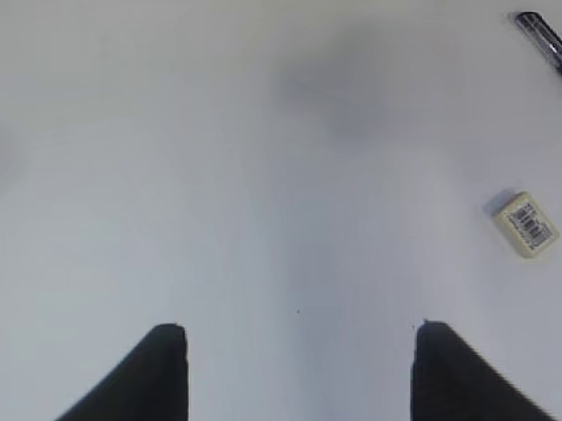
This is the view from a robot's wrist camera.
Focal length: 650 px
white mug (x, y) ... No white mug in view.
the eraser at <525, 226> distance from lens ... 36.1 cm.
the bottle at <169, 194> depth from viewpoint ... Not in the image.
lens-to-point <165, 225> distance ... 34.6 cm.
